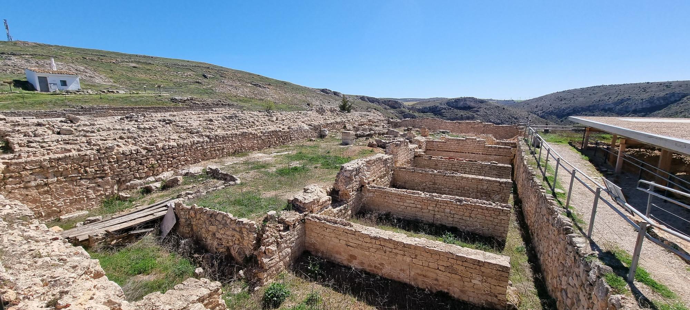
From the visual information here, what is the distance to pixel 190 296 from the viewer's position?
4.48 meters

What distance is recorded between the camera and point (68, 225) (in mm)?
7562

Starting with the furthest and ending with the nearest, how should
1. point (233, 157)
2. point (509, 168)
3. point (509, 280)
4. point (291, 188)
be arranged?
point (233, 157), point (509, 168), point (291, 188), point (509, 280)

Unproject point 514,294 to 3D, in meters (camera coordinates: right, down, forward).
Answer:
(3.17, 2.61, 5.33)

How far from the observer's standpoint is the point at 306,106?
41438 millimetres

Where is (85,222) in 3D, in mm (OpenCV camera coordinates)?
(-6653, 1735, 7305)

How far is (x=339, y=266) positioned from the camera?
262 inches

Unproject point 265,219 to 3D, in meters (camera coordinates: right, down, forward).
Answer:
(-1.80, 1.47, 6.47)

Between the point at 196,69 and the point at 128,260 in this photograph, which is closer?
the point at 128,260

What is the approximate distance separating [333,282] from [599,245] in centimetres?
466

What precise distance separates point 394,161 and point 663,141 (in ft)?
26.8

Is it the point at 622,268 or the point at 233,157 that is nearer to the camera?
the point at 622,268

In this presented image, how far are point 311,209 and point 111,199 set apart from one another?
6.89 metres

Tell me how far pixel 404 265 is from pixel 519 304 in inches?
82.1

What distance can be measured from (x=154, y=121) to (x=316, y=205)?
35.8 ft

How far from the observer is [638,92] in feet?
175

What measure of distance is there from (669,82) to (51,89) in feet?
320

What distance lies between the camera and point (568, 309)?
434 cm

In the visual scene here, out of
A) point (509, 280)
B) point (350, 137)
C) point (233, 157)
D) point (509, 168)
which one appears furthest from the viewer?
point (350, 137)

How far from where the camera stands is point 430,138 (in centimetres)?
1922

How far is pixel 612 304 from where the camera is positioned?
10.3 ft

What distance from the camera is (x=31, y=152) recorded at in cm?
794
